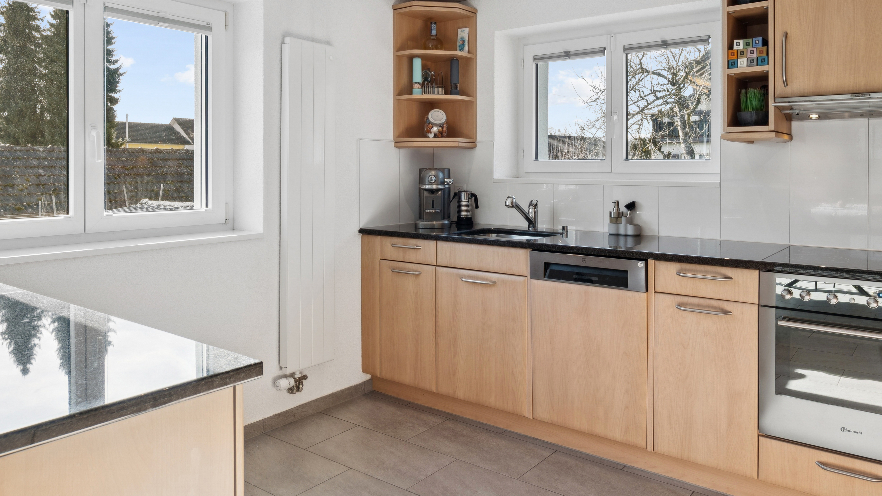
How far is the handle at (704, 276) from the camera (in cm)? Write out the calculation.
Edge pixels: (676, 273), (732, 279)
Physical size ≈ 21.5 cm
Apparent size = sqrt((732 - 676)^2 + (279 - 273)^2) = 56 px
Focal length ≈ 600 px
Depth = focal length * physical size / apparent size = 600 * 21.5 / 56 = 230.4 cm
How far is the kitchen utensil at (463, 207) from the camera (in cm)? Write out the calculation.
Edge pixels: (465, 190), (465, 230)
Physical size ≈ 22.3 cm
Apparent size = 230 - 190 = 40 px
Depth = focal length * physical size / apparent size = 600 * 22.3 / 40 = 334.5 cm
